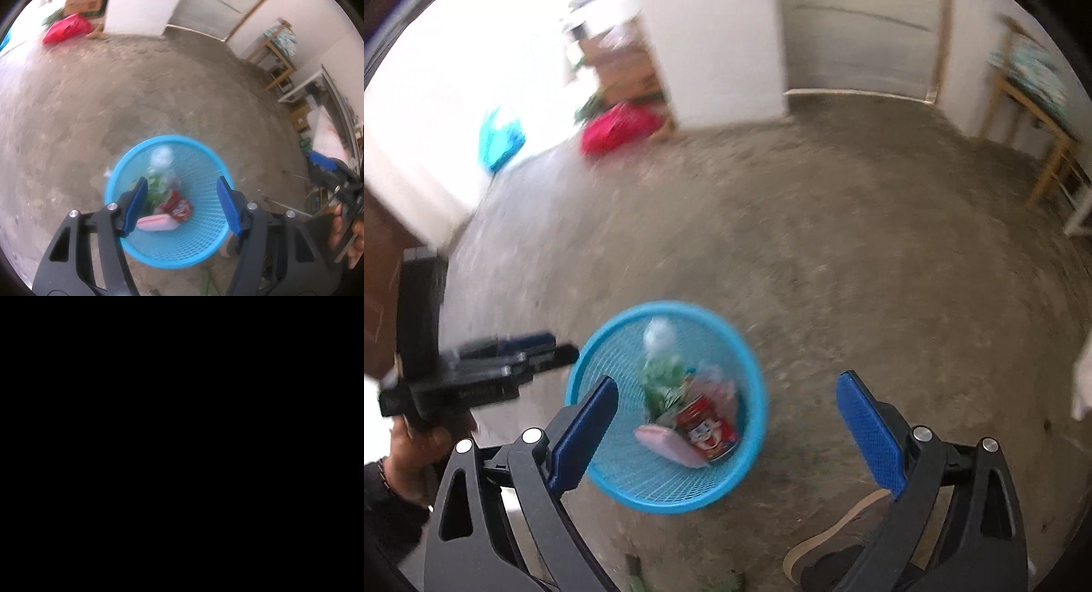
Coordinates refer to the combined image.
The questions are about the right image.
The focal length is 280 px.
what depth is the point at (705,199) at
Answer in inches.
23.5 in.
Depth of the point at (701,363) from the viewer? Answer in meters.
0.343 m.
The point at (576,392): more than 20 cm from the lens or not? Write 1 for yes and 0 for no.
1
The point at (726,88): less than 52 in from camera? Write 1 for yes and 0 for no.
1
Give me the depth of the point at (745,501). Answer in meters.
0.362 m.
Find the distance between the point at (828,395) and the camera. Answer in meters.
0.404 m.
